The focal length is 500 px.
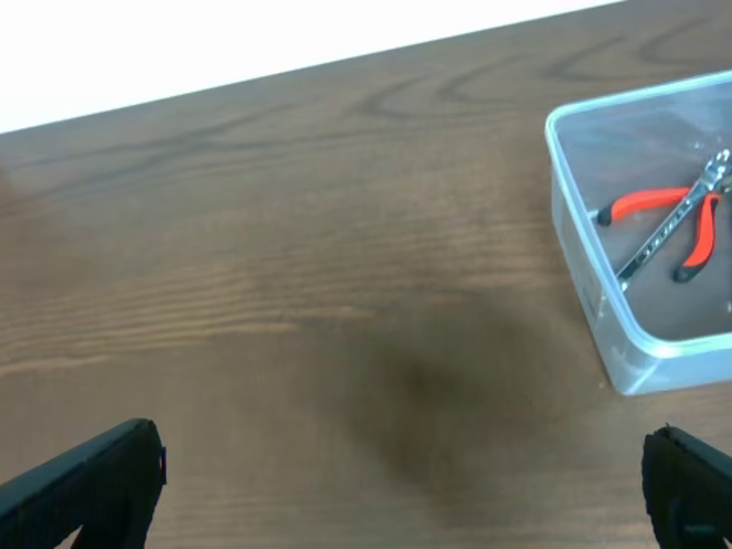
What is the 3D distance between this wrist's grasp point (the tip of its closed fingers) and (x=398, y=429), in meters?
0.248

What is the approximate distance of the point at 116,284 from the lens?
0.464 metres

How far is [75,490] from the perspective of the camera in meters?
0.075

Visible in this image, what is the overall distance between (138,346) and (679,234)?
439 mm

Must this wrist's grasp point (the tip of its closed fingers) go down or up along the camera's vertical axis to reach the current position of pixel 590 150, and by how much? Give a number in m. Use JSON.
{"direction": "up", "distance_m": 0.124}

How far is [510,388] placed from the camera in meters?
0.330

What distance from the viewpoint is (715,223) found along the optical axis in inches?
13.97

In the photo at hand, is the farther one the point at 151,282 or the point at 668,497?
the point at 151,282

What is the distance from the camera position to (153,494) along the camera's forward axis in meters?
0.098

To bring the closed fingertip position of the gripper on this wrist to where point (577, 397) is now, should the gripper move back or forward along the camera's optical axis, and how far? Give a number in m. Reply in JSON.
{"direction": "forward", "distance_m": 0.221}

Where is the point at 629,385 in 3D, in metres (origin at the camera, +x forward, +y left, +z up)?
(0.292, -0.162, -0.068)

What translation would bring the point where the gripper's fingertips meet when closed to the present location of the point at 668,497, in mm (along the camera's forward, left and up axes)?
(-13, -46, -5)

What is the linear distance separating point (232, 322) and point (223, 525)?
15.1 cm

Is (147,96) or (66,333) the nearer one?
(66,333)

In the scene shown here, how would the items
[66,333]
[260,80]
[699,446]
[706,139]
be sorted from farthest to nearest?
[260,80] > [66,333] > [706,139] > [699,446]

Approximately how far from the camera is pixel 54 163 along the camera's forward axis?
58.9cm

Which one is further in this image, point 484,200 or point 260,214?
point 260,214

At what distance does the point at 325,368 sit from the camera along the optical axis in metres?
0.370

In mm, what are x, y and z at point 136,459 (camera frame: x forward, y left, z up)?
(91, 41, -33)

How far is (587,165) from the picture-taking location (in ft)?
1.193

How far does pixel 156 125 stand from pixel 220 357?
0.330 meters

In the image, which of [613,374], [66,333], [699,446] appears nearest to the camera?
[699,446]

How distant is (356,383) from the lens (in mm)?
358

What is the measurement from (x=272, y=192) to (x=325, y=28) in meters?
0.209

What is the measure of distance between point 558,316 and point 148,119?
51.0 centimetres

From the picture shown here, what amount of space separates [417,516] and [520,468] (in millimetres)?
70

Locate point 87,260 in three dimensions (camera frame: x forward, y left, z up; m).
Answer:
(0.491, 0.264, 0.014)
